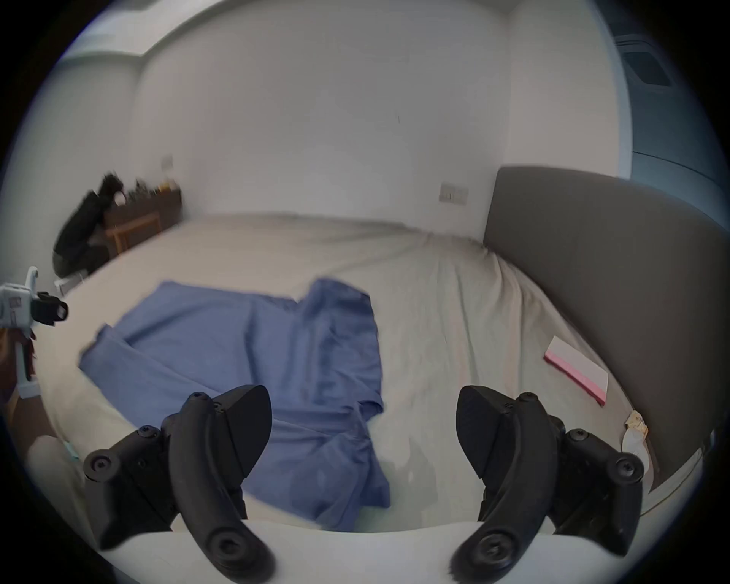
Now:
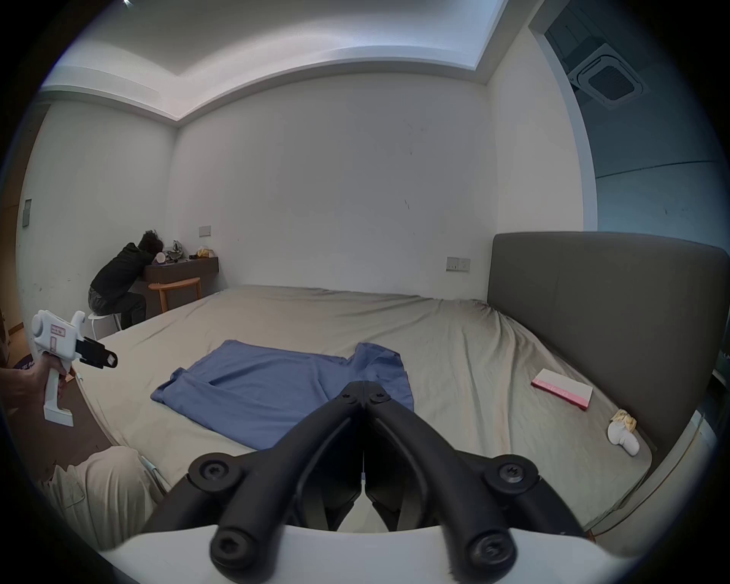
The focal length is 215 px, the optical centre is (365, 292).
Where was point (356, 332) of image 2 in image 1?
[319, 263]
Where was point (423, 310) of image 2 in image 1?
[408, 242]
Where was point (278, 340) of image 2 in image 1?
[218, 276]
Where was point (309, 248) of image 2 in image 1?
[278, 168]
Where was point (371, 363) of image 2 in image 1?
[326, 309]
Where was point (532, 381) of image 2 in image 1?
[544, 353]
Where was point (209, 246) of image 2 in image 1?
[171, 177]
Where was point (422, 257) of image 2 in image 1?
[412, 181]
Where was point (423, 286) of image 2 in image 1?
[410, 215]
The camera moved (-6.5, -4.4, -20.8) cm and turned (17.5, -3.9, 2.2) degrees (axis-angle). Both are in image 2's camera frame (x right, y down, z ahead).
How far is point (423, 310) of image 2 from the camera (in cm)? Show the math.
In image 1: (408, 242)
Lens distortion: small
Corrected for the turn = (408, 242) rotated by (-17.5, 3.9, -2.2) degrees = (422, 306)
Shift in y = 306 - 310 = -4 px, too small to triangulate
Depth by eye ≈ 119.8 cm
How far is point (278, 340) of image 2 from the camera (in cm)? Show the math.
In image 1: (218, 276)
Lens distortion: too large to triangulate
Depth by eye ≈ 76.7 cm
